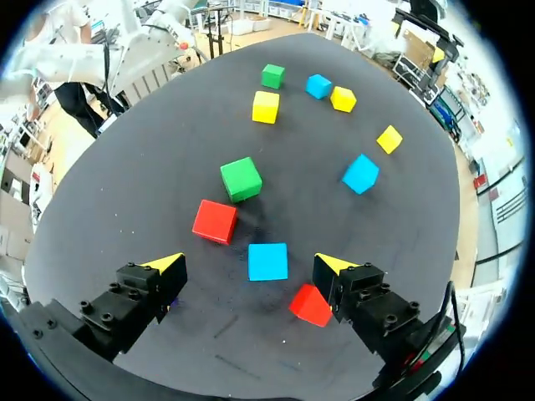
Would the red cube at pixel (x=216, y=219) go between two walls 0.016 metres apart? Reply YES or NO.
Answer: NO
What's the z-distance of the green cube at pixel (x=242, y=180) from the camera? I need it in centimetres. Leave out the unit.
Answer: 15.7
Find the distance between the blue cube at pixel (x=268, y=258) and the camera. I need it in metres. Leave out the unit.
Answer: 0.133
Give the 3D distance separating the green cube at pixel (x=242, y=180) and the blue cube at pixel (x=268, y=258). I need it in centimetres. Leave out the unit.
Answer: 7.1
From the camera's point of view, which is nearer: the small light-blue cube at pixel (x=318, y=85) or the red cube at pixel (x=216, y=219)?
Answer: red cube
